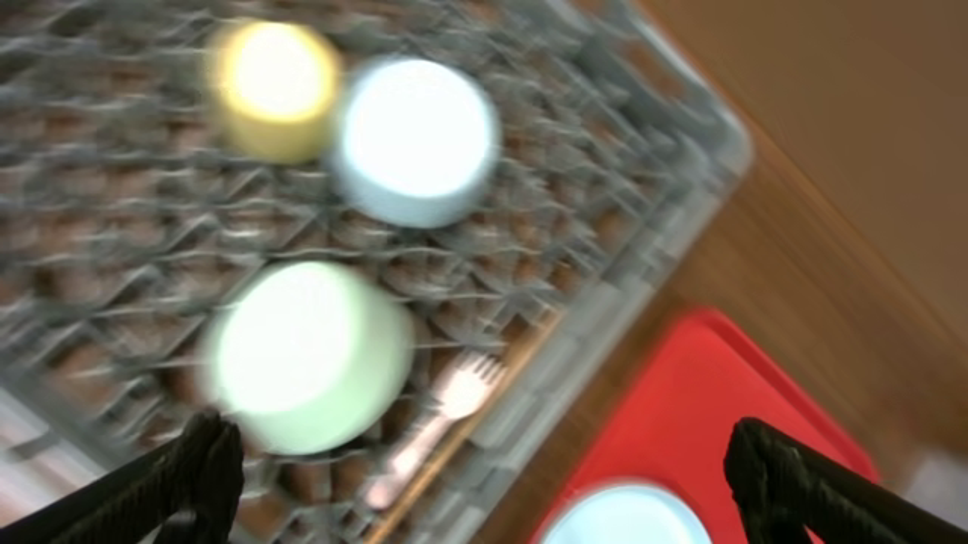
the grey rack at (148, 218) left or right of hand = left
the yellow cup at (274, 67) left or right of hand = left
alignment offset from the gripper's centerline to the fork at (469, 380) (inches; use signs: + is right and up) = -0.4, -5.6
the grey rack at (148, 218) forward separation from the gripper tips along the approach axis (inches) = 10.5
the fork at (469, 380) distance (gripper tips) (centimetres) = 24.6
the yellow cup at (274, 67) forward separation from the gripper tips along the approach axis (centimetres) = 22.3
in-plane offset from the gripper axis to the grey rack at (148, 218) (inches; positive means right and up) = -9.6, -1.9
